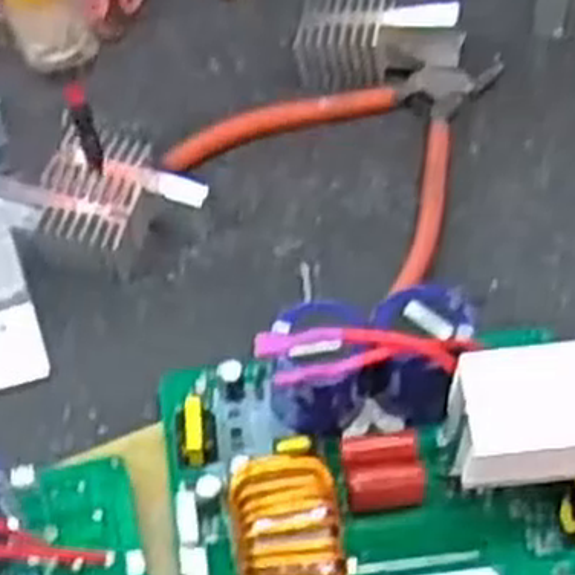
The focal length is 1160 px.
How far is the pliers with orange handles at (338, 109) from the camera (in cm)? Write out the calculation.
Opposite edges: (162, 164), (502, 64)
Real size ≈ 15.1 cm
Size in pixels = sqrt((502 - 162)^2 + (164 - 64)^2) = 354 px
Depth = focal length * real size / size in pixels = 1160 * 15.1 / 354 = 49.5 cm
